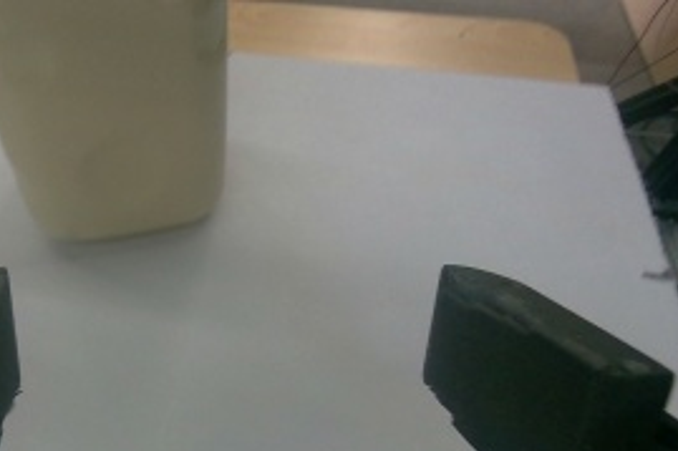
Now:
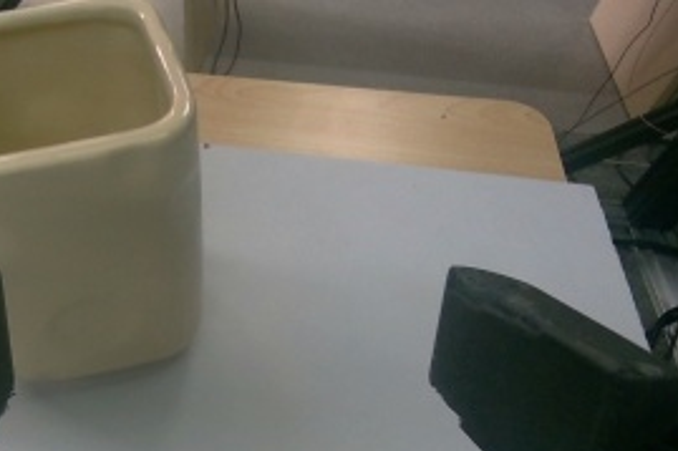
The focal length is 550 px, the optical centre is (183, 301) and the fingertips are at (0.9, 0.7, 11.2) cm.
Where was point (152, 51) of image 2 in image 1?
out of view
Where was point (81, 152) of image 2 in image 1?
out of view
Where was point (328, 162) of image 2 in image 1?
[347, 67]
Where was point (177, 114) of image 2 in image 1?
out of view
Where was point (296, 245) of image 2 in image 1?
[314, 137]
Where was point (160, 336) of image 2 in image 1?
[184, 198]
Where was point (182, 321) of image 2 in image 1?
[207, 186]
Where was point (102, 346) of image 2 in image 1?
[128, 198]
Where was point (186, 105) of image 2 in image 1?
out of view
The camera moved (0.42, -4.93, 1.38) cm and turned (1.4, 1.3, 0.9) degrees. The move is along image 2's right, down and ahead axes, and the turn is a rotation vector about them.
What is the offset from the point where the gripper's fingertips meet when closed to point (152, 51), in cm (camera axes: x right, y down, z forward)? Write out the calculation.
Same point in image 1: out of view, so can't triangulate
Depth by eye ~ 16.5 cm
Right of the camera = (x - centre x) * depth / focal length = (152 - 183) * 16.5 / 550 = -0.9 cm
Down from the camera = (y - centre y) * depth / focal length = (51 - 301) * 16.5 / 550 = -7.5 cm
From the fingertips = (right, down, depth) - fingertips = (-0.9, -7.5, 16.5) - (0.9, 0.7, 11.2) = (-1.8, -8.2, 5.3) cm
Between the fingers? no
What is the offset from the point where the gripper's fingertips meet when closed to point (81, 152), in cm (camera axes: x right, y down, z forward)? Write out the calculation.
Same point in image 1: out of view, so can't triangulate
Depth by eye ~ 13.4 cm
Right of the camera = (x - centre x) * depth / focal length = (81 - 183) * 13.4 / 550 = -2.5 cm
Down from the camera = (y - centre y) * depth / focal length = (152 - 301) * 13.4 / 550 = -3.6 cm
From the fingertips = (right, down, depth) - fingertips = (-2.5, -3.6, 13.4) - (0.9, 0.7, 11.2) = (-3.4, -4.3, 2.2) cm
Between the fingers? no
